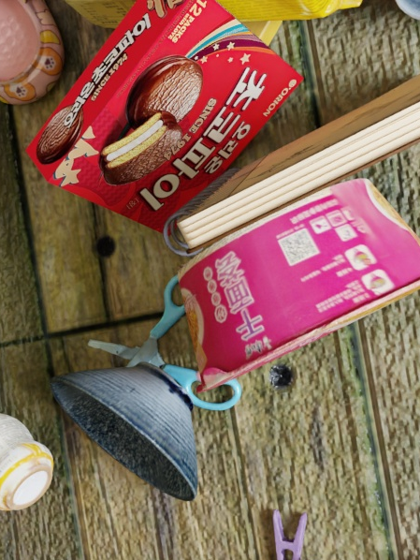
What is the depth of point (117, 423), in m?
0.609
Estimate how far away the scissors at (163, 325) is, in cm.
67.2
